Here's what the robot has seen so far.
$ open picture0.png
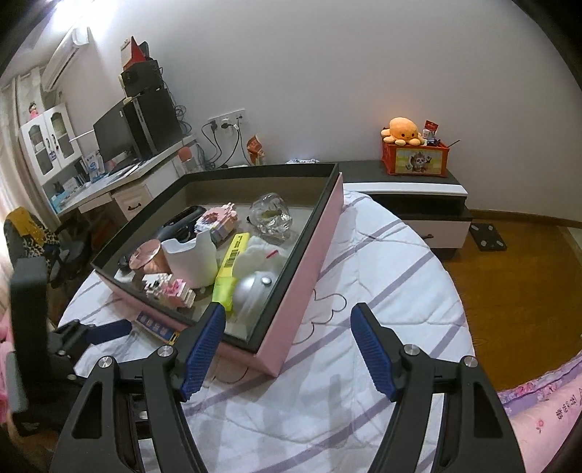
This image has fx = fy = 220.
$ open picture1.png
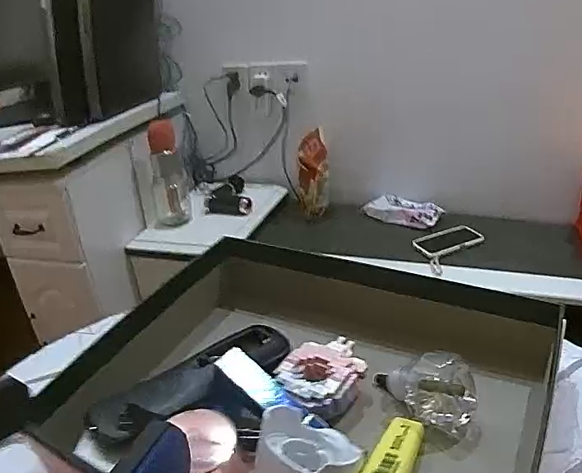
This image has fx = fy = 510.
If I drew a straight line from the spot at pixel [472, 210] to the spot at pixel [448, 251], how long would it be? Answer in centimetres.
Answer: Approximately 24 centimetres
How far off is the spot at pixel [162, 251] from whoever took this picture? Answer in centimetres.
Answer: Approximately 118 centimetres
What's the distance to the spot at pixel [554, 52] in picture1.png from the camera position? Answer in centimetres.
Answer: Approximately 104 centimetres
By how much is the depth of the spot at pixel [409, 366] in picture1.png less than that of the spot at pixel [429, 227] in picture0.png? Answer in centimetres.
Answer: 59 centimetres
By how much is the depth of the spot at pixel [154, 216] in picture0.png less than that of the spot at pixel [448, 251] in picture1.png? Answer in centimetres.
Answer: 79 centimetres
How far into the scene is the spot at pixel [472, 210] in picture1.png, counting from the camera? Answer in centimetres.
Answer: Approximately 129 centimetres
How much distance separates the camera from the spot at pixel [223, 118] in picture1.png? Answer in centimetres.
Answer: Approximately 140 centimetres
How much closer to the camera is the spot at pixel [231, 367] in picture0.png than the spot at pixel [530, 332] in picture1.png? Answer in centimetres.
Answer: 16 centimetres
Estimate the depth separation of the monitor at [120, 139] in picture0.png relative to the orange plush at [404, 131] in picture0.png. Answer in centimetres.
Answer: Approximately 28 centimetres
